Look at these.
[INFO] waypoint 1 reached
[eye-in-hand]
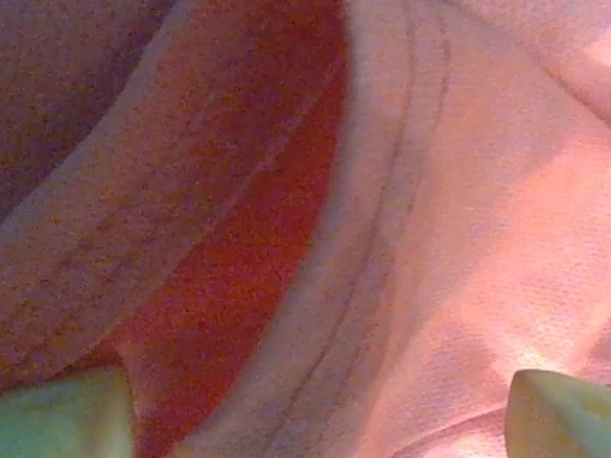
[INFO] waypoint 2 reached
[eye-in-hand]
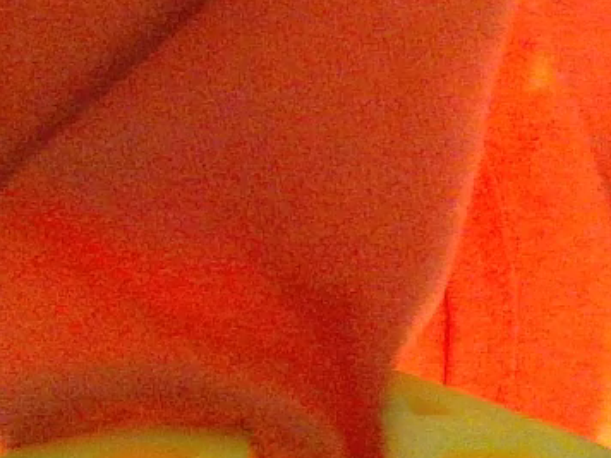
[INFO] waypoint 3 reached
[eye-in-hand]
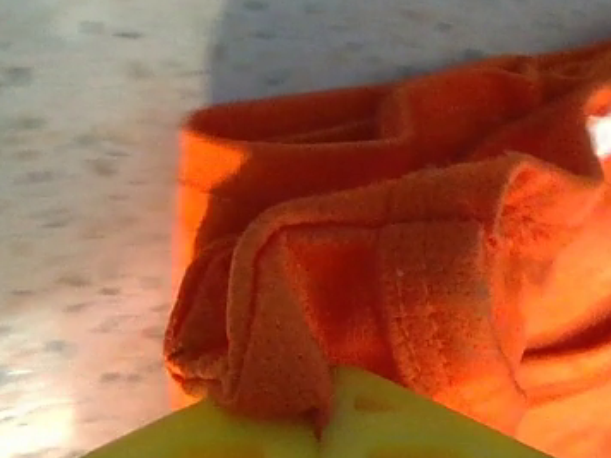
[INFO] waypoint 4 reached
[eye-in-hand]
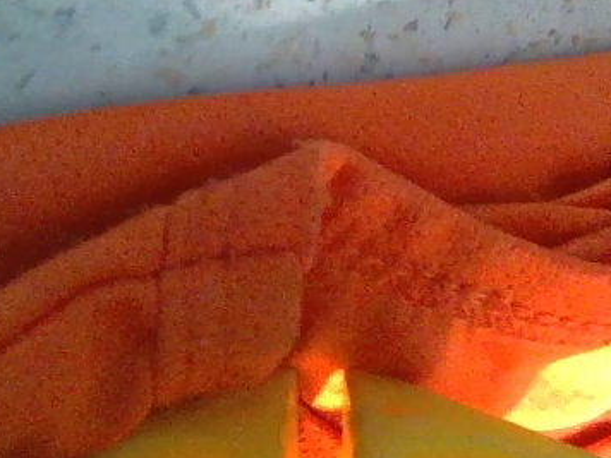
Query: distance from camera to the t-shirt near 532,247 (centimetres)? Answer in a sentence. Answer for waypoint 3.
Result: The range from the camera to the t-shirt near 532,247 is 13.1 cm.
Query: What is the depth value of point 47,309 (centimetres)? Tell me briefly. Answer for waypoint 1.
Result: The range from the camera to point 47,309 is 8.0 cm.
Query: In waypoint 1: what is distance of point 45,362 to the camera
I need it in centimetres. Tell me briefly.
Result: The depth of point 45,362 is 8.3 cm.
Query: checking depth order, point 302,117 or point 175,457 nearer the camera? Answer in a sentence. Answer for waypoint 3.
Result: For point 302,117 versus point 175,457, closer to the camera is point 175,457.
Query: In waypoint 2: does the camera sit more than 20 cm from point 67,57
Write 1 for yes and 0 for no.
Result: 0
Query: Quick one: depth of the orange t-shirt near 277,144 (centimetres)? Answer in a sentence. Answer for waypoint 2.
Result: From where the picture was taken, the orange t-shirt near 277,144 is about 10.0 cm away.
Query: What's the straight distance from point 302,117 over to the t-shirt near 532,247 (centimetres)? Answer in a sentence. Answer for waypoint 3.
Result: The straight-line distance between point 302,117 and the t-shirt near 532,247 is 5.2 cm.
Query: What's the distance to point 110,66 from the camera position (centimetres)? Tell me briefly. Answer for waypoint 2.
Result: The z-distance from the camera to point 110,66 is 11.2 cm.
